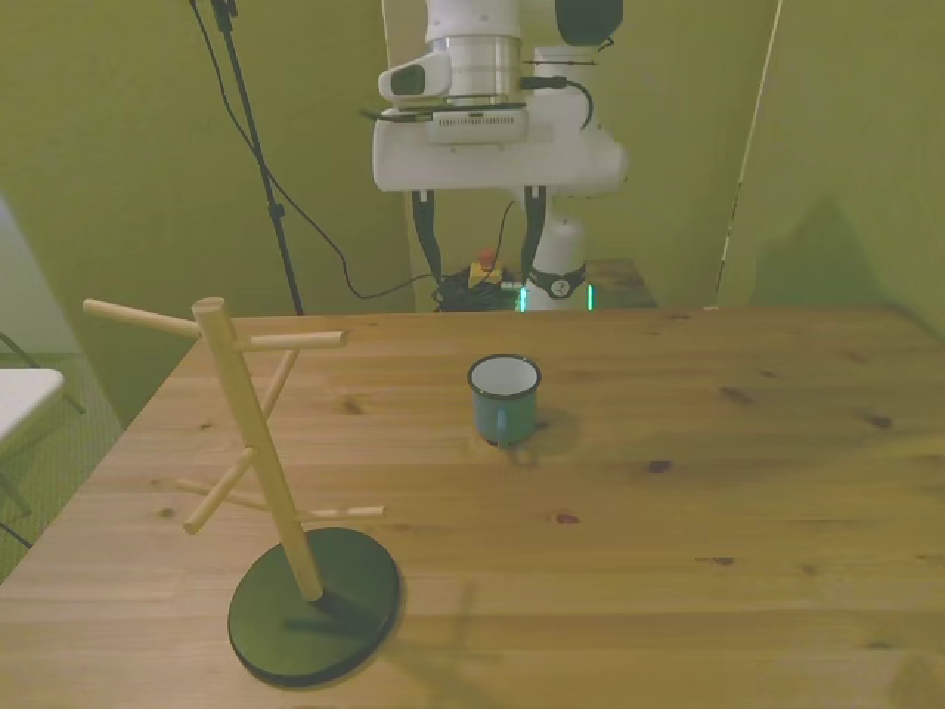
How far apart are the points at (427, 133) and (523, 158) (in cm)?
9.1
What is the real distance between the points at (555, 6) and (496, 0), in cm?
8.1
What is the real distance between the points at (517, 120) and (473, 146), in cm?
4.6
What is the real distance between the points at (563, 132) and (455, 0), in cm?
14.1
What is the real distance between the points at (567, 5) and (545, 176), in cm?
15.1
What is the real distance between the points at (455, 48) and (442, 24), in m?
0.02
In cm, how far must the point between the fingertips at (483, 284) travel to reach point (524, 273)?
4.5
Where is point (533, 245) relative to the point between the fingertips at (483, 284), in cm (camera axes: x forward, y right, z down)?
-2.5, 4.9, -3.5
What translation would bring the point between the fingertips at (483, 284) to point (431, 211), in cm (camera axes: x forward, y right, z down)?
-3.7, -5.1, -6.5
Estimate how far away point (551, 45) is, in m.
0.57
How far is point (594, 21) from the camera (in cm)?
53.0
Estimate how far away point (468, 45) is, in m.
0.48
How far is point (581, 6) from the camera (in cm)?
52.1
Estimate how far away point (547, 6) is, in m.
0.53
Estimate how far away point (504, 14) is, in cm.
48.3
